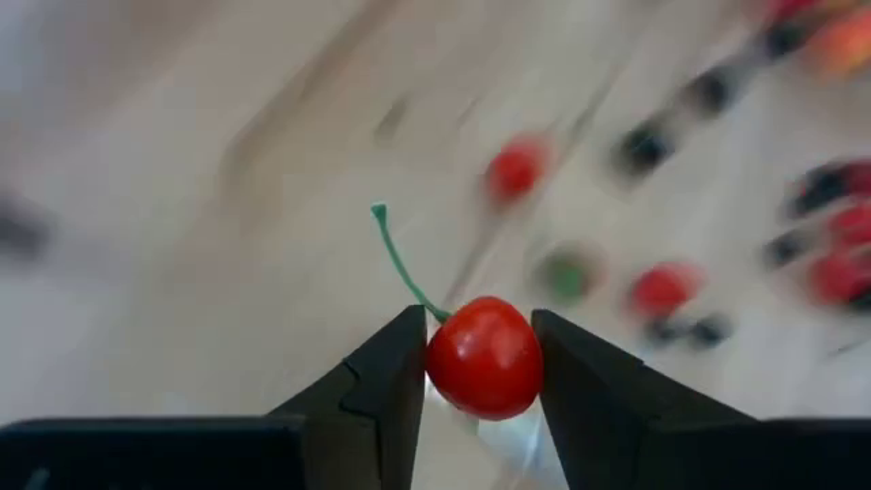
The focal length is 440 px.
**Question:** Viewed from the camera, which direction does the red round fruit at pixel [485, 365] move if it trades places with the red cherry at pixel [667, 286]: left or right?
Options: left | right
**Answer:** right

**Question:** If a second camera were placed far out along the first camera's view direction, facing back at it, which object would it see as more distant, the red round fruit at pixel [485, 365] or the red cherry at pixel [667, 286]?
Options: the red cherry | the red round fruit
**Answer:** the red round fruit

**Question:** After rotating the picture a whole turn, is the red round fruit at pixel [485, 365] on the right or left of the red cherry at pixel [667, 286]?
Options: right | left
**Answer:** left

